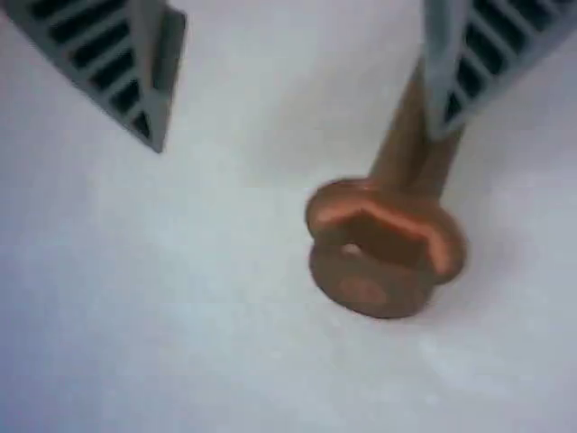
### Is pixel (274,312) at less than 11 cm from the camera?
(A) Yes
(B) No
(B) No

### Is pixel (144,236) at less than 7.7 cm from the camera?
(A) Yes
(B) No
(B) No

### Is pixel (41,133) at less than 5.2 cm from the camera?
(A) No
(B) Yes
(A) No

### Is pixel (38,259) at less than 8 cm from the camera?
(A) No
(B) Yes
(A) No

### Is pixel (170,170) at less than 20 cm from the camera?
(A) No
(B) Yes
(B) Yes

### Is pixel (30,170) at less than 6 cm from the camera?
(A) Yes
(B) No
(B) No

